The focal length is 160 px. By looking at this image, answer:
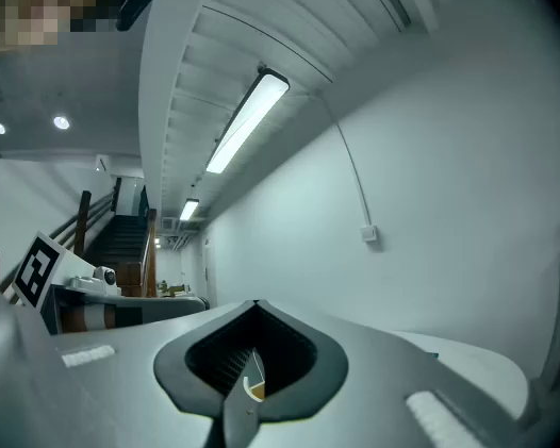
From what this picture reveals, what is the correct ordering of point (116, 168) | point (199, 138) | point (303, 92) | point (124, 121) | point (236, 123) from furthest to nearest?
point (116, 168), point (124, 121), point (199, 138), point (303, 92), point (236, 123)

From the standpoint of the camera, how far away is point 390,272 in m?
0.805

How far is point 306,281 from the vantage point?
1.261m

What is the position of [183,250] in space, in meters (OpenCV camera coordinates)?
(-2.948, 0.840, 4.380)

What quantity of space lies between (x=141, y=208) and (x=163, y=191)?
4.302 ft

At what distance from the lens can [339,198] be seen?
1073mm

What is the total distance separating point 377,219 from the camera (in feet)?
2.880

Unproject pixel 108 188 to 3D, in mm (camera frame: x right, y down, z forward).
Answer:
(-4596, -969, 2849)

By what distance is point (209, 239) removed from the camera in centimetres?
339.2

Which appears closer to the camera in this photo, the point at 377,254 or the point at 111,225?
the point at 377,254

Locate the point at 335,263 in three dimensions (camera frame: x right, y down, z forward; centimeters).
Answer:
(38.3, 26.6, 107.2)

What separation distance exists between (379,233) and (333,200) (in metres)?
0.377

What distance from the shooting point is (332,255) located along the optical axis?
1.097 meters

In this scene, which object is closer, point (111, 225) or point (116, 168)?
point (111, 225)

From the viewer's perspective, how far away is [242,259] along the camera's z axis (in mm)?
2109

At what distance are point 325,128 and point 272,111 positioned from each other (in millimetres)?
542

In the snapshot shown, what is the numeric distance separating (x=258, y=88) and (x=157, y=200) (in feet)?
8.010

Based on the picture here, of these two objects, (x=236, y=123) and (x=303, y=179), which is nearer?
(x=236, y=123)

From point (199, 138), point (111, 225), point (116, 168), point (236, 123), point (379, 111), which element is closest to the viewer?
point (379, 111)

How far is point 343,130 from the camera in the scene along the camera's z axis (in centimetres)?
102.6

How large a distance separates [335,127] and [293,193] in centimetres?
63.1

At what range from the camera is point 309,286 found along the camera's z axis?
4.040 feet

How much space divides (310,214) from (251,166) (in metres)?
1.160
